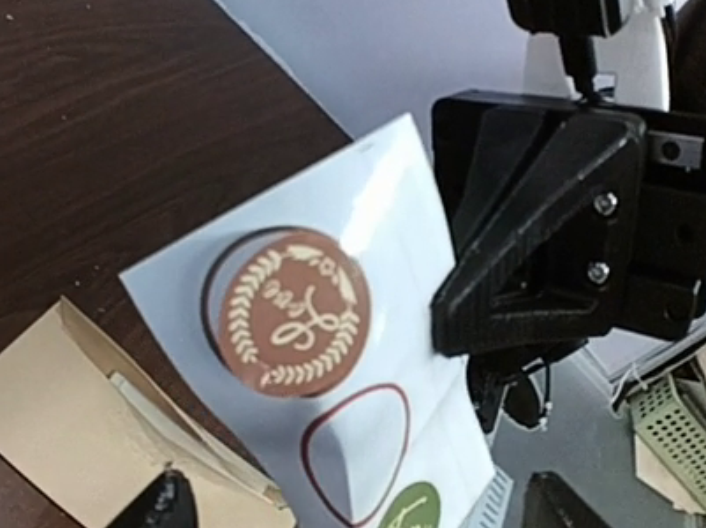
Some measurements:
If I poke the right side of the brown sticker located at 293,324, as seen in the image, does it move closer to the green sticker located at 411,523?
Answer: no
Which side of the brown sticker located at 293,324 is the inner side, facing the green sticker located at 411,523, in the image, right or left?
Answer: right
